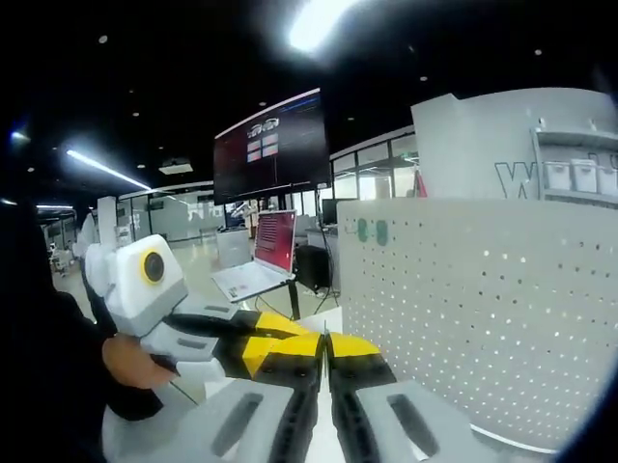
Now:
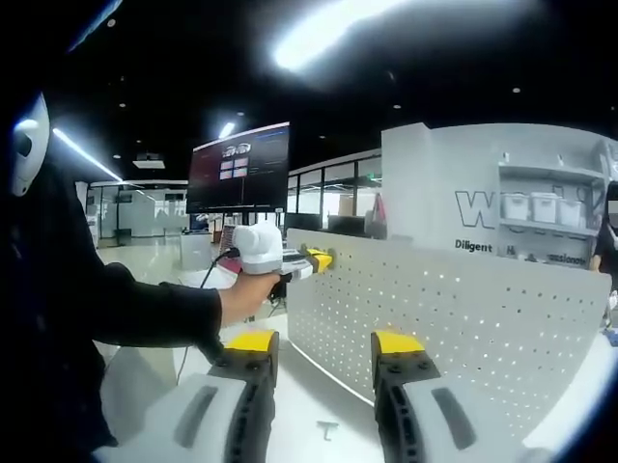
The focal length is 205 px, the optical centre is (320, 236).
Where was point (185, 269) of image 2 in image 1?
[224, 266]
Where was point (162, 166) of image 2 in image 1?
[190, 169]
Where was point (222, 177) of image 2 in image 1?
[250, 159]
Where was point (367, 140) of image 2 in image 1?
[397, 118]
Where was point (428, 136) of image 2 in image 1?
[459, 106]
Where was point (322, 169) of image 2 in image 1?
[354, 153]
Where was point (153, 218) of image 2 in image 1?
[187, 221]
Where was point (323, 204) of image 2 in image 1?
[359, 190]
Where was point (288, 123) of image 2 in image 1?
[318, 90]
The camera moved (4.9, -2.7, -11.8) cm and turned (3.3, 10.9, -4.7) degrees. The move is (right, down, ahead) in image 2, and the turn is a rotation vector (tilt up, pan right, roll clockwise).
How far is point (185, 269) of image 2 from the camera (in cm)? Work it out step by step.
Same point in image 1: (224, 266)
Lens distortion: too large to triangulate
Estimated depth ≈ 353.0 cm
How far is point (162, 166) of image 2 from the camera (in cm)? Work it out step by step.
Same point in image 1: (190, 169)
Lens distortion: too large to triangulate
Estimated depth ≈ 391.6 cm
